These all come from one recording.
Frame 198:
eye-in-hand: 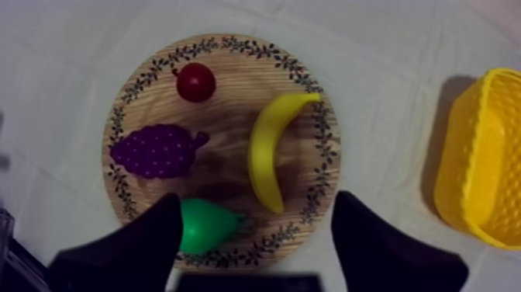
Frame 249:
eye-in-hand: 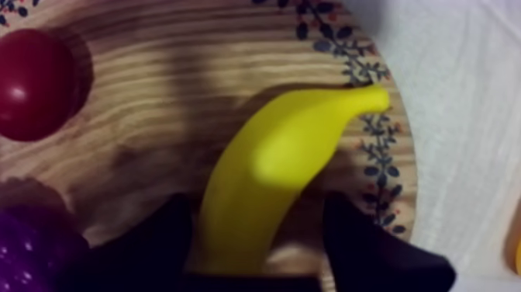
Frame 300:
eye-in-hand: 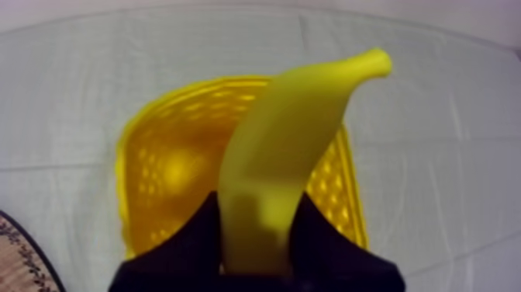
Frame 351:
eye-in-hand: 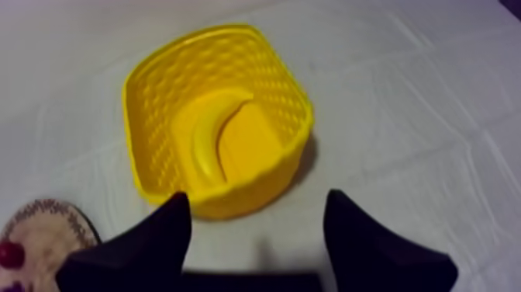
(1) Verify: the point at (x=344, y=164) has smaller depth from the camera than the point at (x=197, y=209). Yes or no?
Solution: no
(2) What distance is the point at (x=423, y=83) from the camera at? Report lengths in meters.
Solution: About 0.399 m.
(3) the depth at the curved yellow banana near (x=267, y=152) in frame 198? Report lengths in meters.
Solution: Depth: 0.329 m.
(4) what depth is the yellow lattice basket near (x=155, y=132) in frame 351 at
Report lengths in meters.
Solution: Around 0.358 m.
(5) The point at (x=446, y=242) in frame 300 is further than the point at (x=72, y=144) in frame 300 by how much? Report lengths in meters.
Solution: The gap is 0.070 m.
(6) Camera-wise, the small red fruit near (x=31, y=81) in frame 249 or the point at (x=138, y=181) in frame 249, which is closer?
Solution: The small red fruit near (x=31, y=81) in frame 249 is the nearer one.
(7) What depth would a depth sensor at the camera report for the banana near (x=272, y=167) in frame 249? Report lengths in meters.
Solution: It's roughly 0.101 m from the lens.
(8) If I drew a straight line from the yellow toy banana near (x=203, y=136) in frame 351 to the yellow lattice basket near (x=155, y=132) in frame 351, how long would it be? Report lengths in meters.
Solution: ~0.065 m
